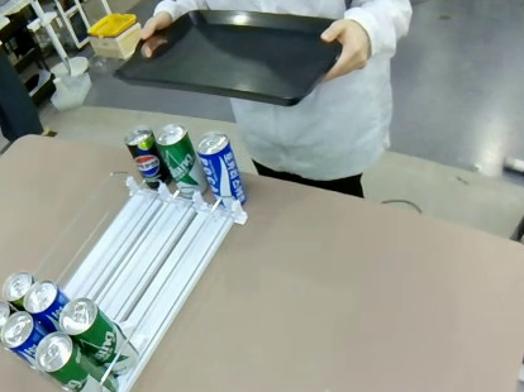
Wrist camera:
Question: The black tray and the green can at (82,320): which one is nearer to the camera?
Answer: green can

Question: Tell me how wide the green can at (82,320) is. (in cm)
Answer: 5.1

